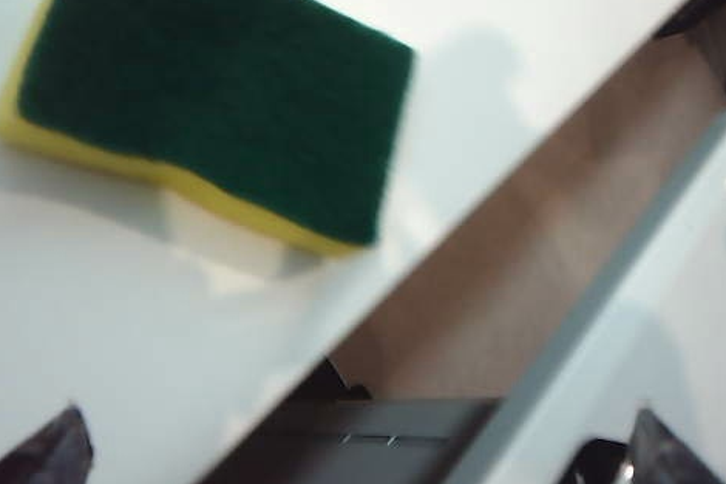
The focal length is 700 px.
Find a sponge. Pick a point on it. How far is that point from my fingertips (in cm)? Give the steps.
Where the fingertips would meet: pixel (357, 434), depth ≈ 9.5 cm
Sponge: pixel (204, 76), depth ≈ 18.5 cm
Ahead = object depth − fingertip depth = 18.5 − 9.5 = 9.0 cm
Right of the fingertips ≈ -4.9 cm
Down from the fingertips ≈ -5.8 cm
Total distance = √(ahead² + right² + down²) = √(9.0² + (-4.9)² + (-5.8)²) = 11.8 cm
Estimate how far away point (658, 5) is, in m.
0.392
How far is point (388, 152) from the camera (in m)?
0.216
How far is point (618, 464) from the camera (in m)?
0.301
